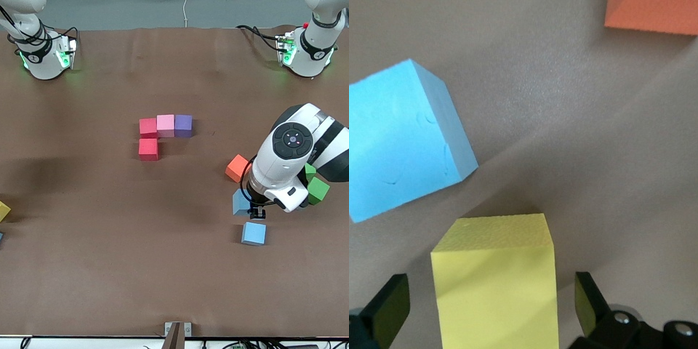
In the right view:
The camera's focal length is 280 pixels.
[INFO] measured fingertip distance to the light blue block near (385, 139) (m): 0.096
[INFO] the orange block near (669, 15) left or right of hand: right
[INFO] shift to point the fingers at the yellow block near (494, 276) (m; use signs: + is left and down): -0.003, -0.014
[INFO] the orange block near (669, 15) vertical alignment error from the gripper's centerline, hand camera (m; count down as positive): -0.143
